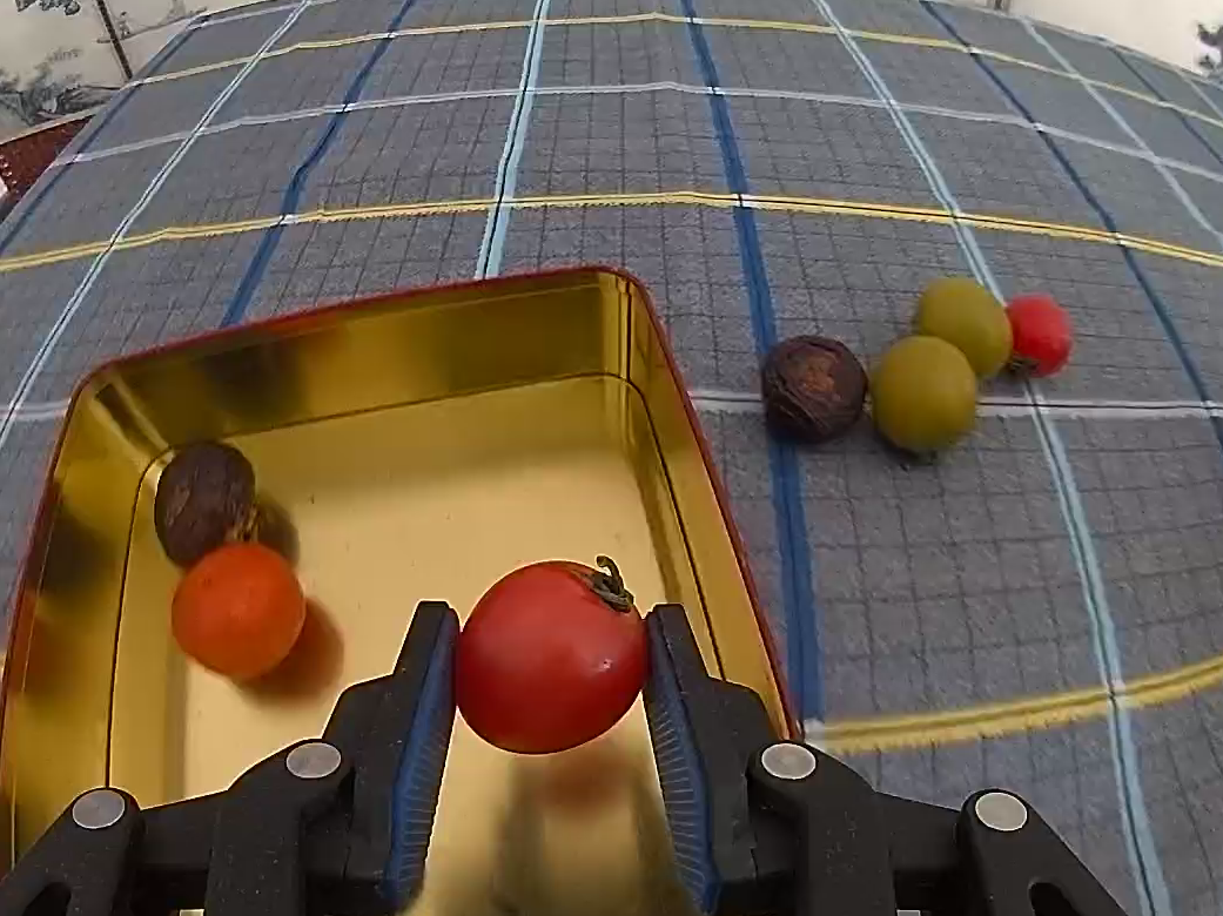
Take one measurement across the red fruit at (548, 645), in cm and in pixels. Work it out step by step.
Physical size ≈ 3.0 cm
Opposite edges: (542, 562), (557, 751)
Size in pixels = √((557 - 542)² + (751 - 562)²) = 190 px
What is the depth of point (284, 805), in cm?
6.3
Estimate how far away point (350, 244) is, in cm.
29.4
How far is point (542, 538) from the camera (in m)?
0.205
